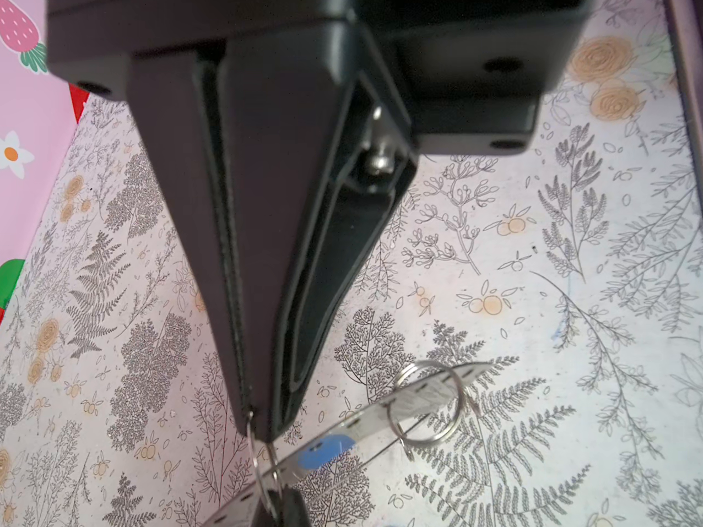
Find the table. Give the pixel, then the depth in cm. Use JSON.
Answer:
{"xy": [513, 270], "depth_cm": 28.0}

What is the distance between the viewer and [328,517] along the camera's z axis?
9.51 inches

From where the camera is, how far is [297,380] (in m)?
0.093

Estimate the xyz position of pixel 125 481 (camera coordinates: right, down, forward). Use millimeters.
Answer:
(-203, 184, 288)

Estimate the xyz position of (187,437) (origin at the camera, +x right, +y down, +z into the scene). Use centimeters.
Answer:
(-14.2, 14.2, 29.0)

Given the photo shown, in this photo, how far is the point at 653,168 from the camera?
0.285 metres

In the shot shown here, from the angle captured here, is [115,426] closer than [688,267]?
No

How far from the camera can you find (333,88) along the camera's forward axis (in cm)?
5.5

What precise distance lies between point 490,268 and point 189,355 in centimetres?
26.2

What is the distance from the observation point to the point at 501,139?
96mm

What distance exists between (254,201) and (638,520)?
25.7cm

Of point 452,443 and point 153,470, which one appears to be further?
point 153,470

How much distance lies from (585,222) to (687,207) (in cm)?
5.0

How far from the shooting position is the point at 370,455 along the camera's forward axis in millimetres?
252

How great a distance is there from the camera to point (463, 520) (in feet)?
0.741

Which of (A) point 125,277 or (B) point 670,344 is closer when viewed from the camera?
(B) point 670,344

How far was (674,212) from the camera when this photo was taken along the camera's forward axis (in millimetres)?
271

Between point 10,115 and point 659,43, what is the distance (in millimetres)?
744
